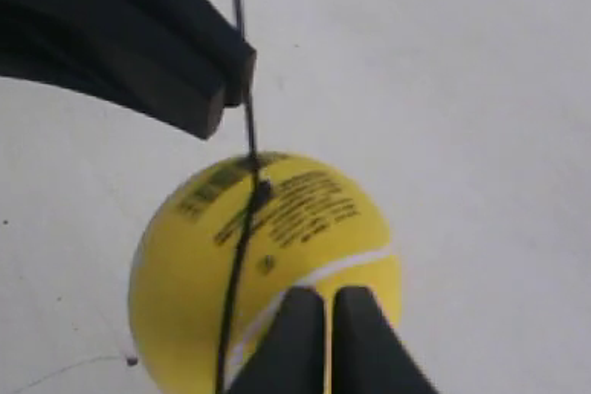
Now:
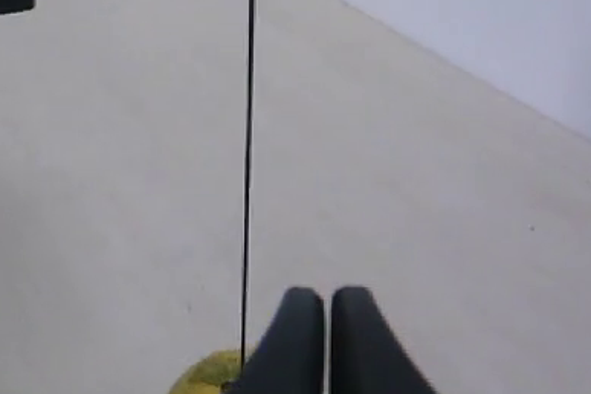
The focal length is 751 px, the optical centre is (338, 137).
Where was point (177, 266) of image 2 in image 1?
[268, 17]
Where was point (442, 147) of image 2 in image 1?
out of view
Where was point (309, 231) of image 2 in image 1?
out of view
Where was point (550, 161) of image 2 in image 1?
out of view
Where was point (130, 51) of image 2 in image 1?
out of view
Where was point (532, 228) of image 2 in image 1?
out of view
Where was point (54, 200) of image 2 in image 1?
out of view
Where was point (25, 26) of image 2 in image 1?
out of view
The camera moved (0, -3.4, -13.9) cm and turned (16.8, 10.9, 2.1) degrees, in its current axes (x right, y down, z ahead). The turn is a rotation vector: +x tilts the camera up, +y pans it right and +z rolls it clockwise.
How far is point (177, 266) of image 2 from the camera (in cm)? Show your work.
Same point in image 1: (268, 17)
Lens distortion: small
With the camera's turn undone = (268, 17) rotated by (-16.8, -10.9, -2.1) degrees = (118, 245)
Shift in x = 118 - 177 = -59 px
Pixels from centre = 118 - 338 = -220 px
Depth = (focal length × move right - pixels from centre × move ahead) / shift = (751 × 0 - (-220) × (-13.9)) / (-59) = (0 - 3058) / (-59) = -3058 / (-59) = 51.8 cm
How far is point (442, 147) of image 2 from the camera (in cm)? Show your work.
Same point in image 1: out of view, so can't triangulate
Depth ≈ 67.1 cm
